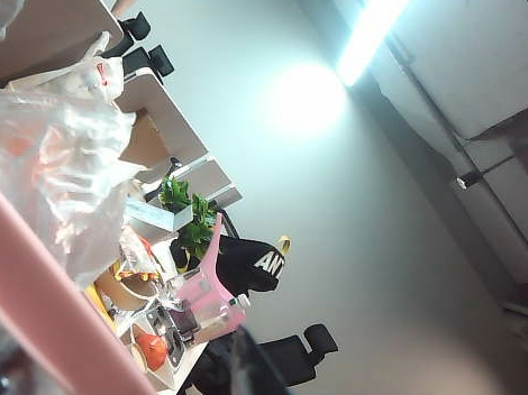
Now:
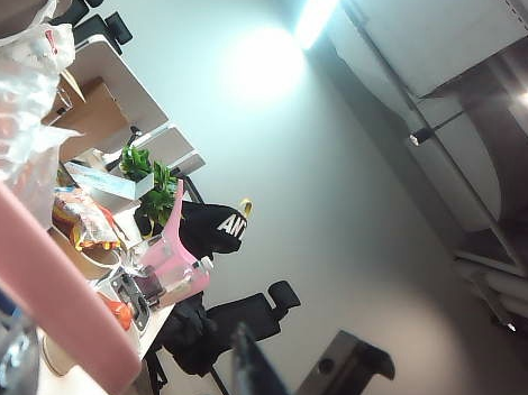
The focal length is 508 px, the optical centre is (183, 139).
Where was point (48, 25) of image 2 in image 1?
[100, 58]
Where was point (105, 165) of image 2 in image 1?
[143, 195]
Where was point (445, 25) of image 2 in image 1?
[495, 66]
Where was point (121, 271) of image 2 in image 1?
[158, 303]
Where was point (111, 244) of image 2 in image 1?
[149, 275]
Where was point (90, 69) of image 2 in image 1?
[136, 100]
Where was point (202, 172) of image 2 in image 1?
[239, 206]
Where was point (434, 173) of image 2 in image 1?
[482, 218]
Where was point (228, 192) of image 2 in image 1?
[265, 228]
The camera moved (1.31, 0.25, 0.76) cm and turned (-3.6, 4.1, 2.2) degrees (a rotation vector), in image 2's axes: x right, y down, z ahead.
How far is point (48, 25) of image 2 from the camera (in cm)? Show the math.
Same point in image 1: (100, 58)
Lens distortion: small
Corrected for the turn = (100, 58) rotated by (3.6, -4.1, -2.2) degrees = (57, 27)
Parallax in x = 57 - 48 = 9 px, too small to triangulate
Depth: about 92.6 cm
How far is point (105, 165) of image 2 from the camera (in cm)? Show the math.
Same point in image 1: (143, 195)
Lens distortion: small
Corrected for the turn = (143, 195) rotated by (3.6, -4.1, -2.2) degrees = (108, 165)
Parallax in x = 108 - 105 = 3 px, too small to triangulate
Depth: about 200.9 cm
